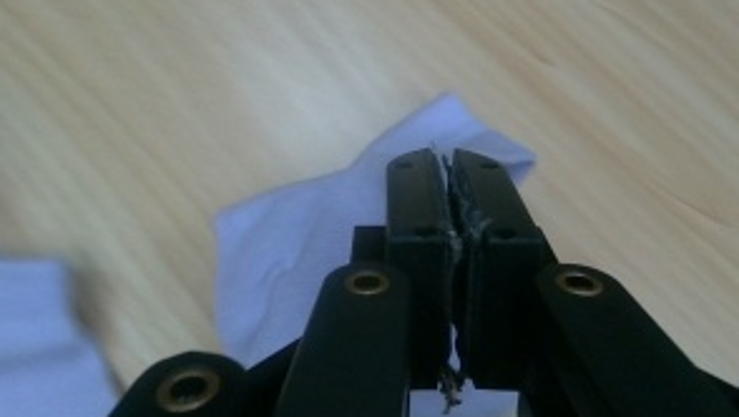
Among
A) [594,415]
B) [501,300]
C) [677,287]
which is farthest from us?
[677,287]

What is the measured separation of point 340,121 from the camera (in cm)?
21.3

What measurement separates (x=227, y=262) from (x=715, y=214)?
0.645 feet

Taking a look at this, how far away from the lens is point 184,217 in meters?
0.193

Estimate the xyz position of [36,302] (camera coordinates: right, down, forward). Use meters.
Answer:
(-0.095, 0.027, 0.159)

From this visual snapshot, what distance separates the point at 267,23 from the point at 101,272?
4.54 inches

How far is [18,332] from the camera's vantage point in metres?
0.159

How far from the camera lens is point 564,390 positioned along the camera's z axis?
0.065 m

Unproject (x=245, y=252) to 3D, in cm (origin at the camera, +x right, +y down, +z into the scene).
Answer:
(-4.2, 1.5, 18.9)

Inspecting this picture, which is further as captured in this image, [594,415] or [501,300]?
[501,300]

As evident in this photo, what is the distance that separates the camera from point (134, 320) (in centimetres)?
17.9

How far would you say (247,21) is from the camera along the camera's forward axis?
223 millimetres

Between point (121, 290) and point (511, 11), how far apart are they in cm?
19.8

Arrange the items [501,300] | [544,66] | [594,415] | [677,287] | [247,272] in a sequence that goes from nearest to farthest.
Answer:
[594,415] → [501,300] → [247,272] → [677,287] → [544,66]

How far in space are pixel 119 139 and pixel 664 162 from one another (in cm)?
21.9

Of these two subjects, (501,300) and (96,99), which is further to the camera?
(96,99)

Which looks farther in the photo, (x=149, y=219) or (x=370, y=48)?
(x=370, y=48)

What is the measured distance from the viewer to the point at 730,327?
20.7 cm

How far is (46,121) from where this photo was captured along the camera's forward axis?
0.649 ft

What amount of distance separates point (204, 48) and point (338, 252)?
103 mm

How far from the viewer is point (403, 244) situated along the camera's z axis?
0.241 ft

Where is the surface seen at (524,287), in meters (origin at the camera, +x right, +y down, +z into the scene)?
(0.021, 0.011, 0.073)
